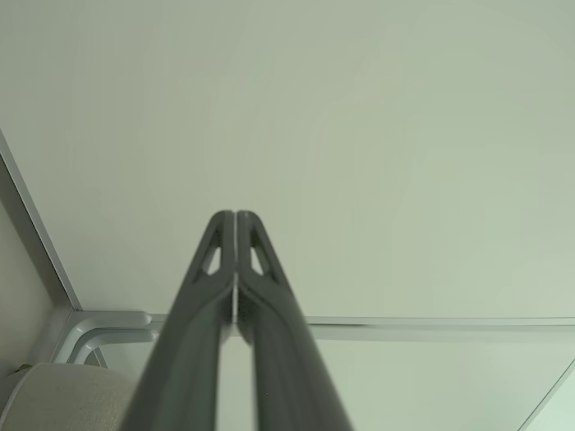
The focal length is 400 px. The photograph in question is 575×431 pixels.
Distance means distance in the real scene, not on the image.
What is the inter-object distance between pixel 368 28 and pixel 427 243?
399mm

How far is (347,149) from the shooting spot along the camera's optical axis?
634 millimetres

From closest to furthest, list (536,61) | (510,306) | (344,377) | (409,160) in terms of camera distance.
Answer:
(536,61) → (409,160) → (510,306) → (344,377)

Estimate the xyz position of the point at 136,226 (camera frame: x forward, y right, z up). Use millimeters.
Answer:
(714, -279, -20)

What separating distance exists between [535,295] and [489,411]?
458mm

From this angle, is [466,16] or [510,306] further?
[510,306]

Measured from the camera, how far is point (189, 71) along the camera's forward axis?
1.792ft

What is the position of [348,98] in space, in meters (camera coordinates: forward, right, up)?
(0.582, 0.086, 0.166)

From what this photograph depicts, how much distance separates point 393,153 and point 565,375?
2.481 ft

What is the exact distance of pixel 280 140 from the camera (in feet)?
2.041

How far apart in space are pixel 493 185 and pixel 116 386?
0.694 metres

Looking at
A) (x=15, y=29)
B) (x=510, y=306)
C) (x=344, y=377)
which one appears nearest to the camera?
(x=15, y=29)

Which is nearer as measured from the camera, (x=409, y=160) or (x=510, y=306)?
(x=409, y=160)

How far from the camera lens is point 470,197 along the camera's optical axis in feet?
2.269

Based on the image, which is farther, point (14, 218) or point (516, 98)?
point (14, 218)

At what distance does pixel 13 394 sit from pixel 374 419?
0.918 meters

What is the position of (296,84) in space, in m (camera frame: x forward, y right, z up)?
(0.566, 0.013, 0.186)

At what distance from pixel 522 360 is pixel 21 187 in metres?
1.118

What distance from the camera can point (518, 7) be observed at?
1.678ft

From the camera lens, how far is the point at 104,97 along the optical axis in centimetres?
55.9

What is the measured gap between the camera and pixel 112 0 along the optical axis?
1.575 ft

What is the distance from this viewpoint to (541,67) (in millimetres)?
560

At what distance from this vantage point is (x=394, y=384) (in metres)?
1.046
